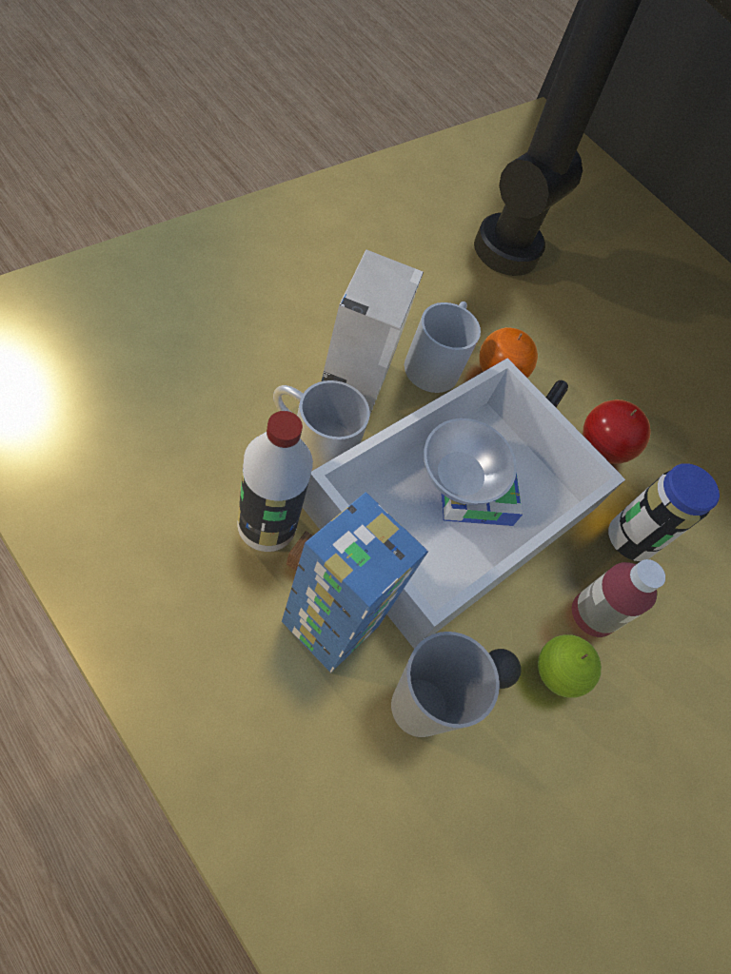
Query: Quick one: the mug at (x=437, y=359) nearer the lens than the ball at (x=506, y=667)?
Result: no
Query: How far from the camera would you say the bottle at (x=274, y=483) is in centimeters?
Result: 64.8 centimetres
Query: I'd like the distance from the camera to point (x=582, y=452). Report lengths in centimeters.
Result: 83.4 centimetres
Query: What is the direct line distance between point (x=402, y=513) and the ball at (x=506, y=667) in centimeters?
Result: 20.8 centimetres
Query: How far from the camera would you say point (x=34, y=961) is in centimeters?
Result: 123.2 centimetres
